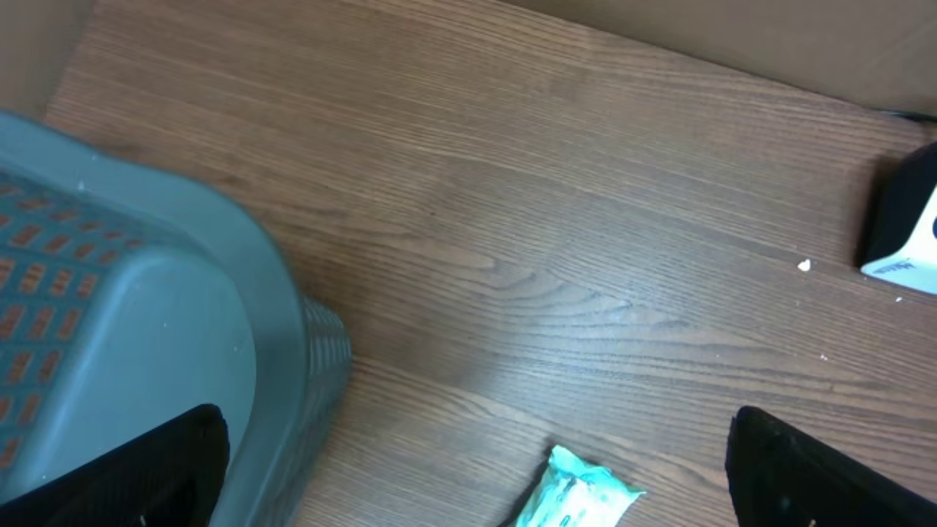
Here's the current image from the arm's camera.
Q1. Determine the lateral and vertical displacement of the end effector required to align it with the teal packet at pixel (580, 498) in the gripper's frame.
A. left 8.9 cm, up 26.7 cm B. right 8.9 cm, down 26.7 cm C. left 8.9 cm, down 26.7 cm D. right 8.9 cm, up 26.7 cm
A1. B

Q2. How far forward, along the gripper's axis, is the teal packet at pixel (580, 498) from the tips of the jaws?
A. 19.2 cm B. 162.5 cm C. 39.1 cm D. 79.7 cm
A2. A

